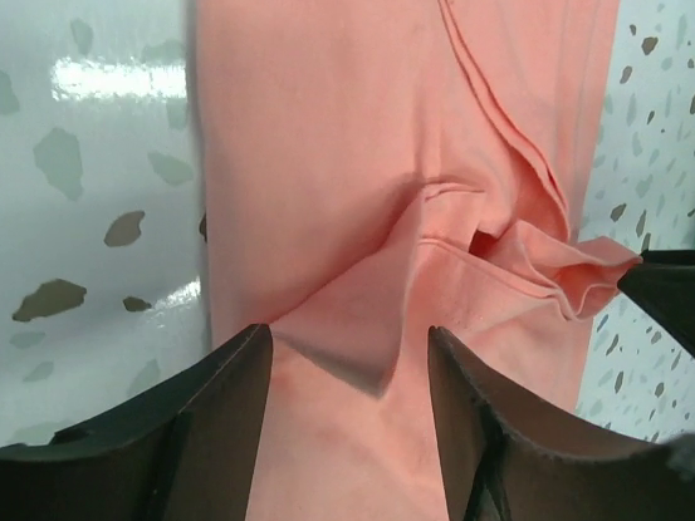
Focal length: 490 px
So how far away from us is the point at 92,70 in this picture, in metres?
About 0.140 metres from the camera.

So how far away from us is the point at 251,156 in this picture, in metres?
About 0.161 metres from the camera.

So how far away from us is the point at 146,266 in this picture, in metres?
About 0.163 metres from the camera.

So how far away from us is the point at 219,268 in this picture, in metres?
About 0.171 metres from the camera.

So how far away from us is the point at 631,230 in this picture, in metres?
About 0.341 metres from the camera.

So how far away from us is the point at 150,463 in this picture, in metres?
About 0.070 metres from the camera.

